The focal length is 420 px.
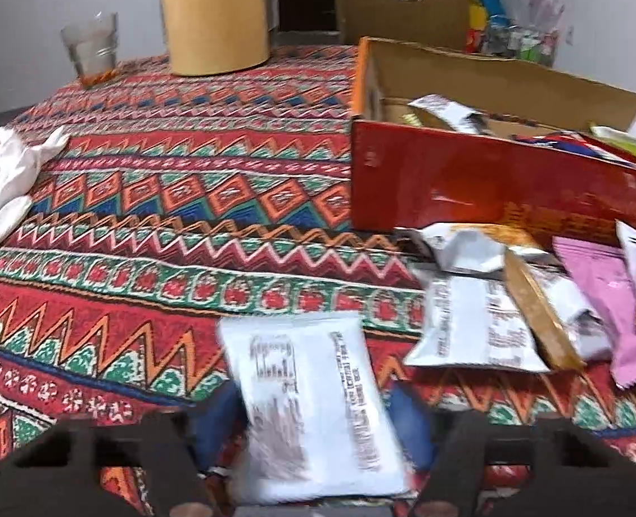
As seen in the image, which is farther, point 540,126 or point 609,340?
point 540,126

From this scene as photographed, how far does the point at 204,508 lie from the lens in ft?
0.19

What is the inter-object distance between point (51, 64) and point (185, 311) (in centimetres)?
338.0

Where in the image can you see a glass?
(92, 48)

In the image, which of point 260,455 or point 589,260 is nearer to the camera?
point 260,455

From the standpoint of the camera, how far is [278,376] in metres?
0.15

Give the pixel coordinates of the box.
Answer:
(519, 188)

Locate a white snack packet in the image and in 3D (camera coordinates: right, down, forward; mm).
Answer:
[311,402], at (-2, 51, 145)

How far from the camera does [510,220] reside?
0.732 ft

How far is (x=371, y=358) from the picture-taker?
0.18 metres

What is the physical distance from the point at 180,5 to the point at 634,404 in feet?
1.95

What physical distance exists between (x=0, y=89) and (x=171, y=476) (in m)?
3.96

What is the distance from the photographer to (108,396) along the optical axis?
160 mm

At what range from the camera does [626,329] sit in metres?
0.16

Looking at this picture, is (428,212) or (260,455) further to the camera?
(428,212)

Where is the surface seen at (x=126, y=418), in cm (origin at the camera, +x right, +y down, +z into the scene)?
(-8.0, 6.5, 15.3)

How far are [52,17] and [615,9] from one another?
3.34 metres

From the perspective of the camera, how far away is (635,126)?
0.35 meters

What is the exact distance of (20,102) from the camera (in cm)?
269.2

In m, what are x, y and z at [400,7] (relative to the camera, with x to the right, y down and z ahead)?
(0.221, -0.688, 0.983)
